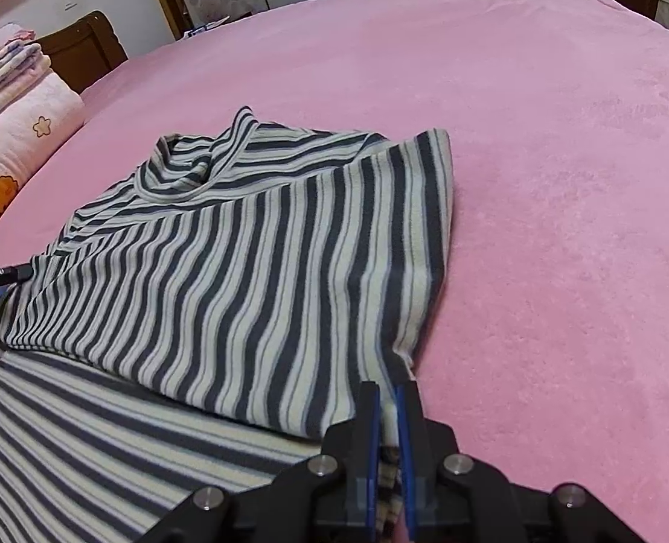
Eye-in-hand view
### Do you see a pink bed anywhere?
yes

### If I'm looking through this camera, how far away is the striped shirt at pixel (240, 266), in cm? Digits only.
19.7

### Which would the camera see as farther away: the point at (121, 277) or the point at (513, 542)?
point at (121, 277)

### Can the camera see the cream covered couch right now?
no

